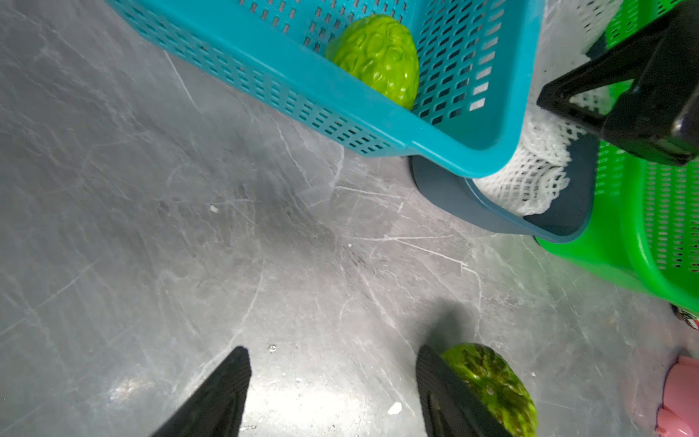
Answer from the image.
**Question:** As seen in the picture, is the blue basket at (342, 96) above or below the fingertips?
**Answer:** above

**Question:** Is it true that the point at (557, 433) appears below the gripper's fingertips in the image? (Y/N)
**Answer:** Y

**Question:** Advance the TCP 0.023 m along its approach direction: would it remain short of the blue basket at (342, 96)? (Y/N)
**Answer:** Y

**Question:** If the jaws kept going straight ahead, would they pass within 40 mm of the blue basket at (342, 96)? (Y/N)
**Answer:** N

